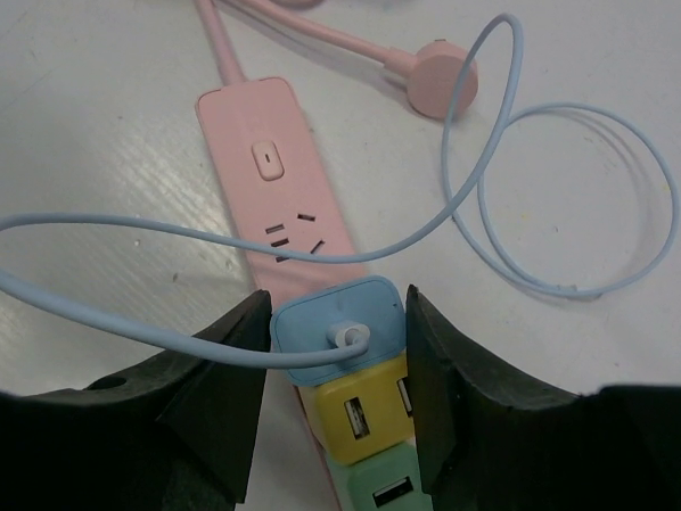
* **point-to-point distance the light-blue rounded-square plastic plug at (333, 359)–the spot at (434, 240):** 12.1 cm
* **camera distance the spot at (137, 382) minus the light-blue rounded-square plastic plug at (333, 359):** -4.5 cm
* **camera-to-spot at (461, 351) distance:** 9.4 cm
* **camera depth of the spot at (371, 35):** 23.8 cm
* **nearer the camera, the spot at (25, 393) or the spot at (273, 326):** The spot at (273, 326)
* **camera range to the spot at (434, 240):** 22.8 cm
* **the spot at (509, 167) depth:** 24.5 cm
